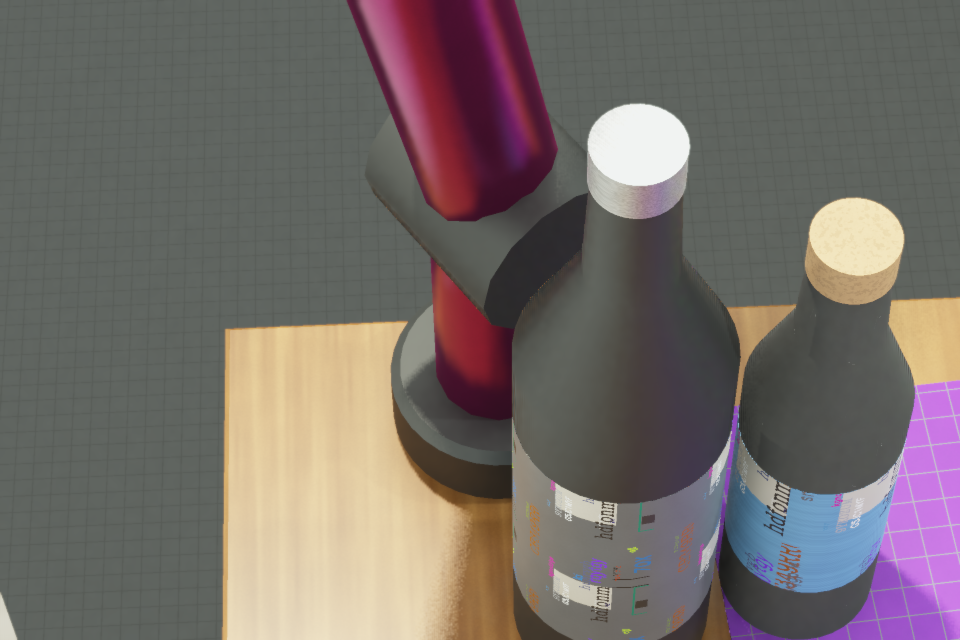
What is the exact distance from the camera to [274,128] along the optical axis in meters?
2.360

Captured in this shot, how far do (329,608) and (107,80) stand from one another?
4.597 feet

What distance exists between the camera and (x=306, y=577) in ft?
3.485

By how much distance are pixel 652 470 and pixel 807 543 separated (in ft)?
0.366

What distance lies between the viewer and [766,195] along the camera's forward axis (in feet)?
7.593

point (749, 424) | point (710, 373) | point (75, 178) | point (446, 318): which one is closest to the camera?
point (710, 373)

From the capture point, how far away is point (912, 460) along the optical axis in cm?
108.6

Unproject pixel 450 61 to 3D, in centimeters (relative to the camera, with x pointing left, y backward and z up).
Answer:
(0.9, -84.6, 8.1)

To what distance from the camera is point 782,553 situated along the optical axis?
98.9cm

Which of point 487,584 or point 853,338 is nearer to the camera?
point 853,338

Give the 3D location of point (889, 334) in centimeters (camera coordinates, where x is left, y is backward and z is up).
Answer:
(-13.8, -91.2, -0.5)

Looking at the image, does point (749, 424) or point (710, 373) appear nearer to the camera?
point (710, 373)

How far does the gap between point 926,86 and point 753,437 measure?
1482mm

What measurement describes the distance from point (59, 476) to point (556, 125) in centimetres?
127.5

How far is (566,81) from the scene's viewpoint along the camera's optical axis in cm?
238.4

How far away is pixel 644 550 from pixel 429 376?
6.47 inches

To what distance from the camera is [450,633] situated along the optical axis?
1.048 meters

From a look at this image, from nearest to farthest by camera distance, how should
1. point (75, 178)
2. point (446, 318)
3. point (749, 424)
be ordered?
point (749, 424)
point (446, 318)
point (75, 178)

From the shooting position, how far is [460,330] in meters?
1.014

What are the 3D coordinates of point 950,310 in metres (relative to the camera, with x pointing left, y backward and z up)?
(-0.196, -1.126, 0.004)

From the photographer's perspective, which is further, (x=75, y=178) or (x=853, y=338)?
(x=75, y=178)

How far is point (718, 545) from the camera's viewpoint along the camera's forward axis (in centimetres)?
106.6

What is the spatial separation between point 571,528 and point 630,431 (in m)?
0.071
